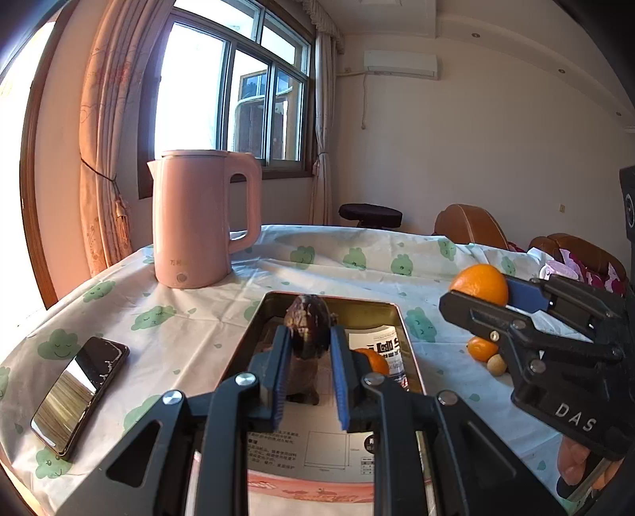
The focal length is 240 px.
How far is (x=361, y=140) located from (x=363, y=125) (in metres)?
0.18

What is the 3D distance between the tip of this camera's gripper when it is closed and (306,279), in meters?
0.26

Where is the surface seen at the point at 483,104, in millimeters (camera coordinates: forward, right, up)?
(1584, 1810, 1748)

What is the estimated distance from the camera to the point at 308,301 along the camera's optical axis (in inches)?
4.92

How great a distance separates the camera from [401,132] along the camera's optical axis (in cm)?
210.1

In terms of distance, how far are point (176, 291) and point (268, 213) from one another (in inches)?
61.14

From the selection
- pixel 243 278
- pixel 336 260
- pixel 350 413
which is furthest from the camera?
pixel 336 260

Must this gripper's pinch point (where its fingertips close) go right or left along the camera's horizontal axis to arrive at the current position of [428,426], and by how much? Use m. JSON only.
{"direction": "right", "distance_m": 0.039}

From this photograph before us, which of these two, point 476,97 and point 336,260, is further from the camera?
point 476,97

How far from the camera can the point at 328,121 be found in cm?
205.8

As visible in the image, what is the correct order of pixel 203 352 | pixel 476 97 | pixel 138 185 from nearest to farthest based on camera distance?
pixel 203 352, pixel 138 185, pixel 476 97

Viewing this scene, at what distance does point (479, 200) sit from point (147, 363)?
109.81 inches

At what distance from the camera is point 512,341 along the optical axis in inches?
2.89

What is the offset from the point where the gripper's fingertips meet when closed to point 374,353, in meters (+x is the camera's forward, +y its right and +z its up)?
(0.067, 0.056, -0.036)

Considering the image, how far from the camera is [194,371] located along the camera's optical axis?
20.3 centimetres

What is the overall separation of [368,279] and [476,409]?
278 millimetres

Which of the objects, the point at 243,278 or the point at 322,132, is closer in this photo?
the point at 243,278

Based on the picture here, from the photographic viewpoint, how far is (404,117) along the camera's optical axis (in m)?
2.02

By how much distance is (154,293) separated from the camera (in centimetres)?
32.5

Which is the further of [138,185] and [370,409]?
[138,185]

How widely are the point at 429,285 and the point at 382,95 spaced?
8.377 ft

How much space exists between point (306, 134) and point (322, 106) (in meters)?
0.33

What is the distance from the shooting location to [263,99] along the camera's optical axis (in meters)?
1.53

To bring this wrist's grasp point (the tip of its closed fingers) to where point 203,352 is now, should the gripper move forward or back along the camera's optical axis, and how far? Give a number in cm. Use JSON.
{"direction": "forward", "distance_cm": 9.9}

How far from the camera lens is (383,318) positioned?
0.27m

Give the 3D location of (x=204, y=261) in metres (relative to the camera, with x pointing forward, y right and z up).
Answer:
(0.355, -0.166, 0.016)

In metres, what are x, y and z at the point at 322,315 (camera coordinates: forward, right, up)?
(0.121, 0.006, -0.022)
